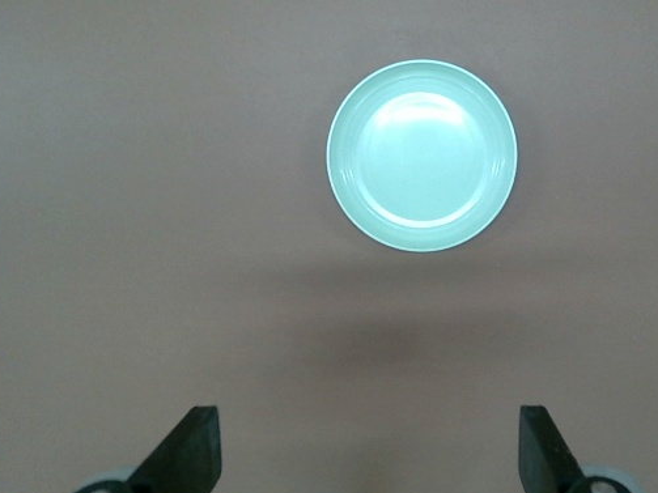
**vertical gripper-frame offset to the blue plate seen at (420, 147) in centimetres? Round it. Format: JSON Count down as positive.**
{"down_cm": -11}

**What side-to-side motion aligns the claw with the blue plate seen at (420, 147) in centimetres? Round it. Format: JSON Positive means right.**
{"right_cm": 3}

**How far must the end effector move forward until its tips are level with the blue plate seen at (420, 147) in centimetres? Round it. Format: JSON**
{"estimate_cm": 39}

